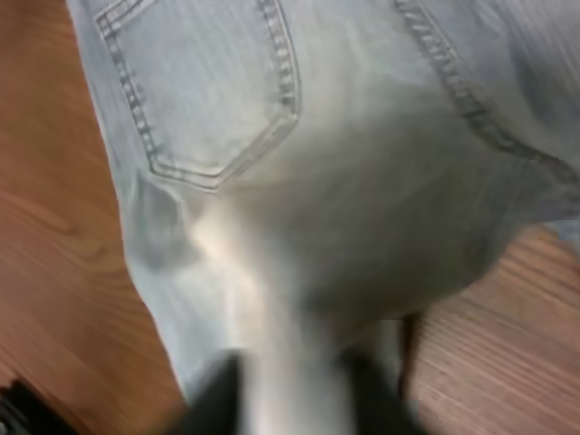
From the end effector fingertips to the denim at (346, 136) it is 5.6 inches.
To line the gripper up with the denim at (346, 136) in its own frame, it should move 1.0 inches to the right and 1.0 inches up.
